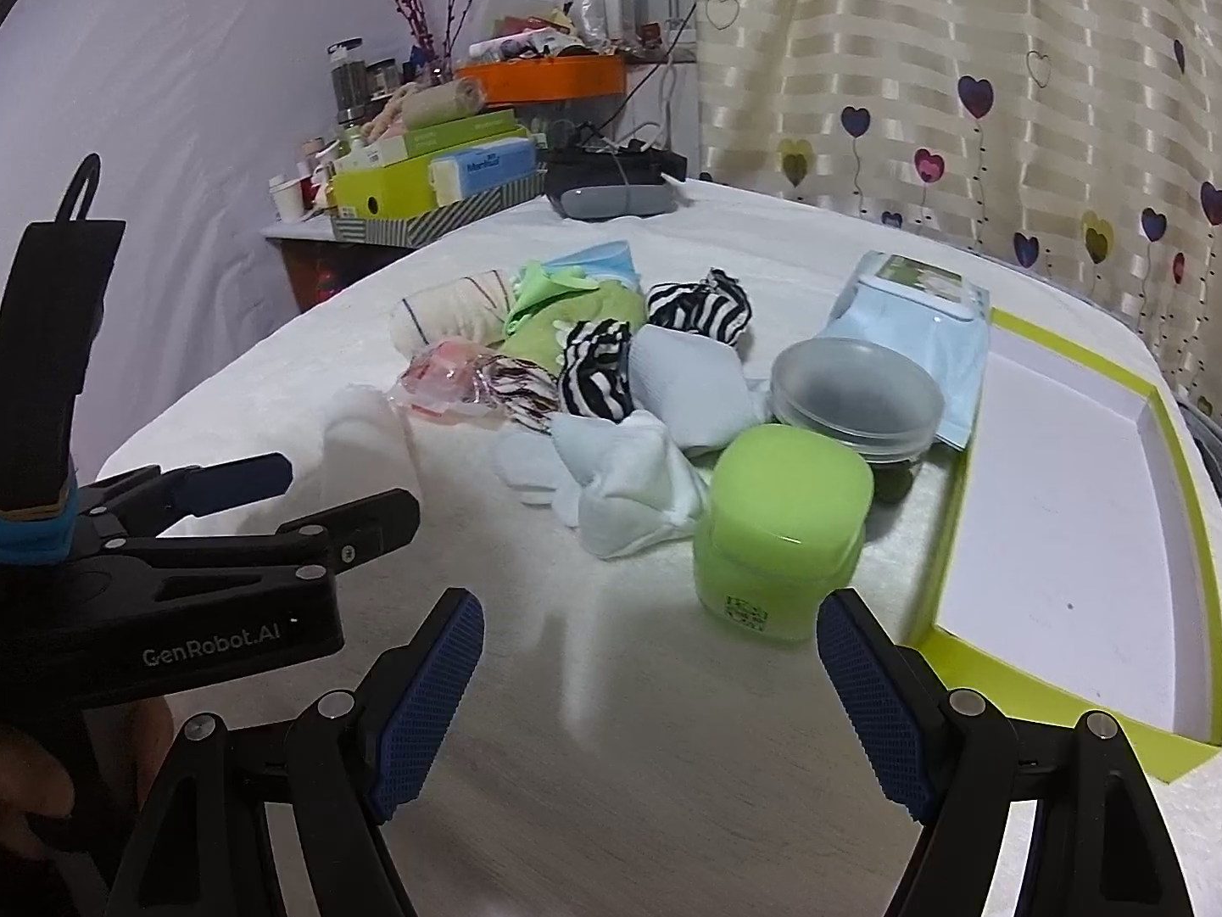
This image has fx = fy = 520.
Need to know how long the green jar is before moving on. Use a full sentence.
The true length of the green jar, not its pixel size, is 2.6 in.
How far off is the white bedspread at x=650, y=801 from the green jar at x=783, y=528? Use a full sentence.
distance from the green jar at x=783, y=528 to the white bedspread at x=650, y=801 is roughly 3.6 in
